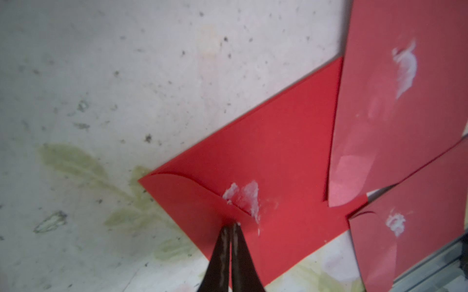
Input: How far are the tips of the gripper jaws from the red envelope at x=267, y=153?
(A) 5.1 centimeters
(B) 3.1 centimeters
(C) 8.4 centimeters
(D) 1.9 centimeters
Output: A
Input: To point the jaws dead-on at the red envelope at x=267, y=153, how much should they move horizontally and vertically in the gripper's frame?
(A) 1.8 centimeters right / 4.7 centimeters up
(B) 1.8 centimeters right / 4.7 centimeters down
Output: A
